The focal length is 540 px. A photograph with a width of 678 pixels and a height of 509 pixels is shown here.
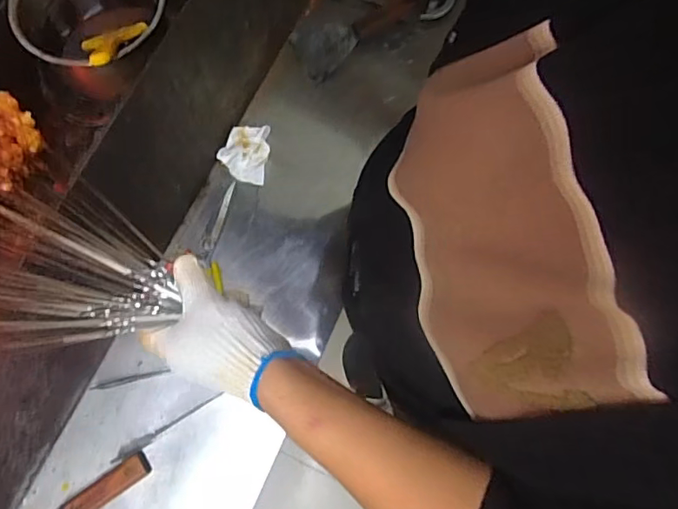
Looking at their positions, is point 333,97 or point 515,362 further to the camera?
point 333,97

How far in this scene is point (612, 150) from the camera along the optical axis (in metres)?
0.43

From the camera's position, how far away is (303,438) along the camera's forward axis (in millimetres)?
387

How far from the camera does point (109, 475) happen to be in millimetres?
636

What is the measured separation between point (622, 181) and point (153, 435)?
58.2 cm

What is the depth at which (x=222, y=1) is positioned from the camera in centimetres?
59.5

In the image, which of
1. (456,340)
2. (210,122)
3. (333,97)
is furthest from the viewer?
(333,97)

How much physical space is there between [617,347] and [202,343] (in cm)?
28.2

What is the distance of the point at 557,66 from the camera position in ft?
1.36

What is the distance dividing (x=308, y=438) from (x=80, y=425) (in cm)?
42.7

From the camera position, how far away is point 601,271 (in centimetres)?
23.4

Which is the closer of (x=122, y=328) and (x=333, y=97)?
(x=122, y=328)

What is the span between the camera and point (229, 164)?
0.75m

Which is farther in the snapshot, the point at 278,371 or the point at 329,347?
the point at 329,347

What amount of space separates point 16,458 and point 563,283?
0.61 metres

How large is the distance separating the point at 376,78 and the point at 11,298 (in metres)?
0.58

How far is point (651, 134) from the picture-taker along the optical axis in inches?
16.70

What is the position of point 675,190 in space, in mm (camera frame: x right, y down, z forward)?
(255, -49, 431)

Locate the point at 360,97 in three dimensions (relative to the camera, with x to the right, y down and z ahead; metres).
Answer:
(0.030, -0.234, 0.801)

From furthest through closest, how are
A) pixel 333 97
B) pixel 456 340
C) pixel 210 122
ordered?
1. pixel 333 97
2. pixel 210 122
3. pixel 456 340

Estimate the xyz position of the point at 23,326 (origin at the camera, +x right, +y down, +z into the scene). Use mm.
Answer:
(-270, 62, 438)

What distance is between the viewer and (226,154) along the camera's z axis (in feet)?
2.48

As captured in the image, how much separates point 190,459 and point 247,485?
7.8 centimetres
